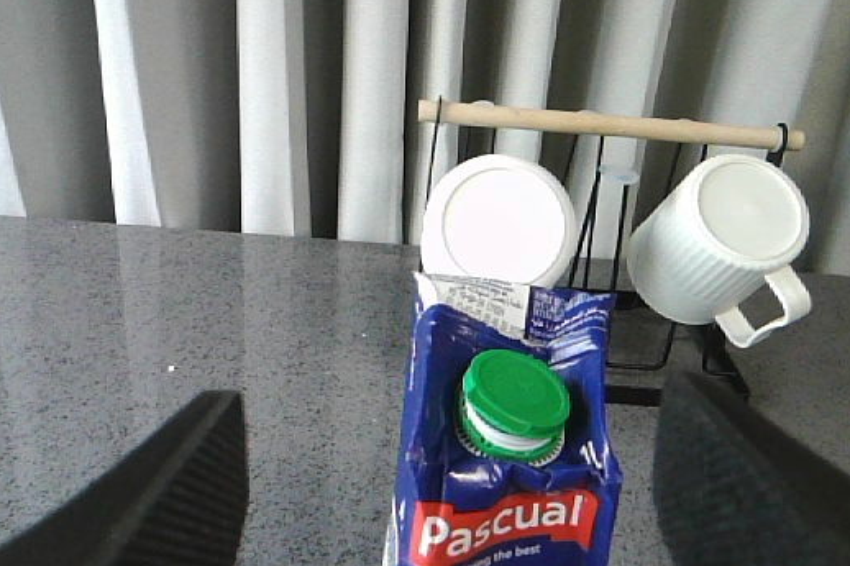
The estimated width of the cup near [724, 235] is 9.8cm.
